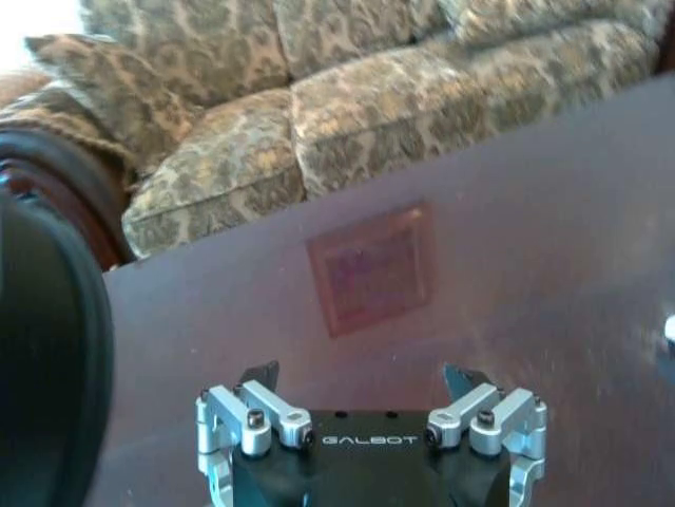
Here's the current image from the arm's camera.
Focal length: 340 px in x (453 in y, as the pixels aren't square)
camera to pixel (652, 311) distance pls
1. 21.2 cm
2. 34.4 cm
2
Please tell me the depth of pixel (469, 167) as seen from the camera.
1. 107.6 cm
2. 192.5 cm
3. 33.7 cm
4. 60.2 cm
4
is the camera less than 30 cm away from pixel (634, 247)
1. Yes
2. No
2
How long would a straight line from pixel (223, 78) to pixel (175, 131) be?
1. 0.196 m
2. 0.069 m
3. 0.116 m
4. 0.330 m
4
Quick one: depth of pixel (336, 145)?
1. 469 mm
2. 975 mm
2
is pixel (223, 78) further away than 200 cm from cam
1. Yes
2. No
2
